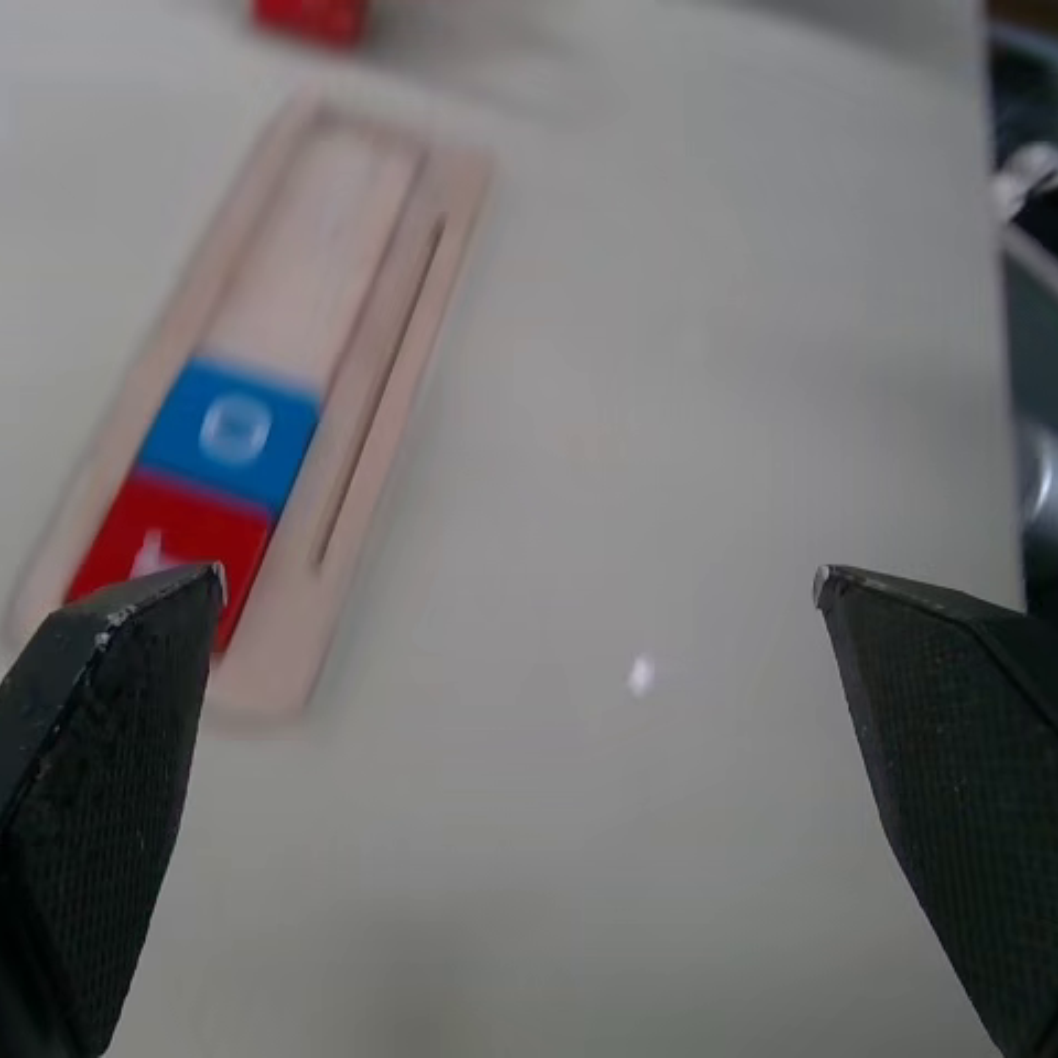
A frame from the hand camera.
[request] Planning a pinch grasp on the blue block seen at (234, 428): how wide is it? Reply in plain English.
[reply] Width-wise, the blue block seen at (234, 428) comes in at 32 millimetres.
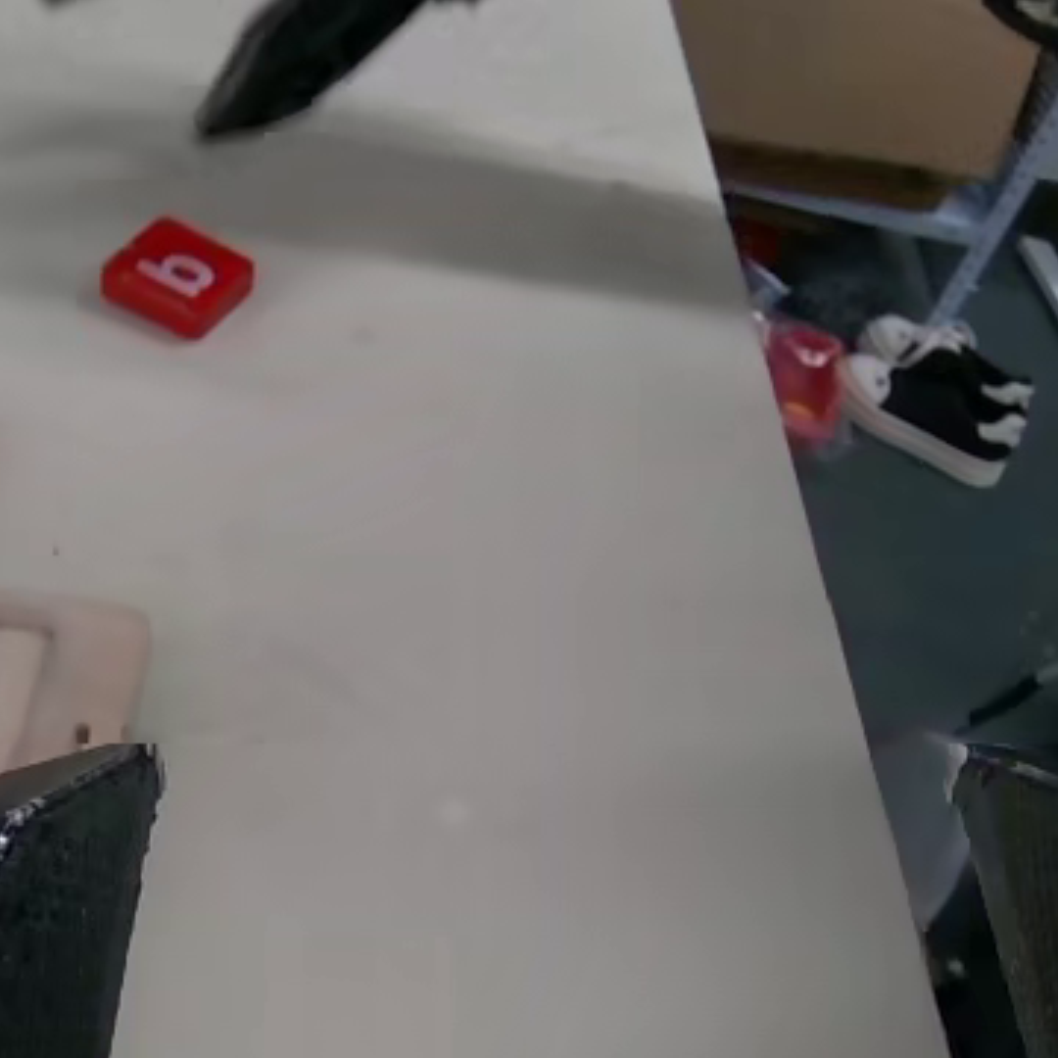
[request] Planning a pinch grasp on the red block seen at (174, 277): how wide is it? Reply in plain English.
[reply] Width-wise, the red block seen at (174, 277) comes in at 32 millimetres.
